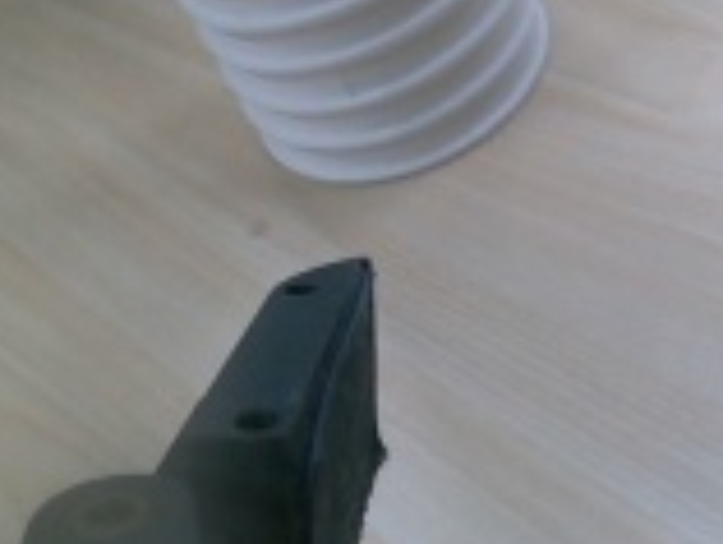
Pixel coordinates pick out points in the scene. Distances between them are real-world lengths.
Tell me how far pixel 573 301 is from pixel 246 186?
0.354 ft

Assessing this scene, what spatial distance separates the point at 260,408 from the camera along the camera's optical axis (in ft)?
0.26

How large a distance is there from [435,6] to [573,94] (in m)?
0.05

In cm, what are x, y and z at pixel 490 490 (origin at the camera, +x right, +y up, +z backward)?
(2.6, -4.3, -19.4)

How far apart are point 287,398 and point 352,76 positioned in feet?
0.56

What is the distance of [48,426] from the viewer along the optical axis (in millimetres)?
253

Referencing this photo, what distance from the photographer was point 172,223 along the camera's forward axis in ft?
0.94

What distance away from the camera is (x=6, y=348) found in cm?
27.9

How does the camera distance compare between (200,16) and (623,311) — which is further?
(200,16)

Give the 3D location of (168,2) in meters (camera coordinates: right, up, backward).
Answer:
(-0.067, 0.096, -0.369)

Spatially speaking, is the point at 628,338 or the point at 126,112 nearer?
the point at 628,338

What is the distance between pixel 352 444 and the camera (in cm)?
9.2

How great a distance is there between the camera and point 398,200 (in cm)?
25.7

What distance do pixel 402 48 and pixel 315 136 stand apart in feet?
0.12

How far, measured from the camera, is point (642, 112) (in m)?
0.24

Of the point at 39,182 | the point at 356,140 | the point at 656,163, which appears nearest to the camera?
the point at 656,163

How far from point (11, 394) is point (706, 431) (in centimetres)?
17.3

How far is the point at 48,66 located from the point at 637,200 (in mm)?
231

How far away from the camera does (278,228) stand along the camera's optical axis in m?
0.27

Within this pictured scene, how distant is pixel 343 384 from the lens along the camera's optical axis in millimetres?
90

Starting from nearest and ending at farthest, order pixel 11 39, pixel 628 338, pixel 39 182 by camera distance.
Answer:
pixel 628 338, pixel 39 182, pixel 11 39

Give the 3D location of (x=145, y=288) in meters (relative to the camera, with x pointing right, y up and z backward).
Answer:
(-0.055, -0.004, -0.273)

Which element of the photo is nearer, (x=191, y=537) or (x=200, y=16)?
(x=191, y=537)
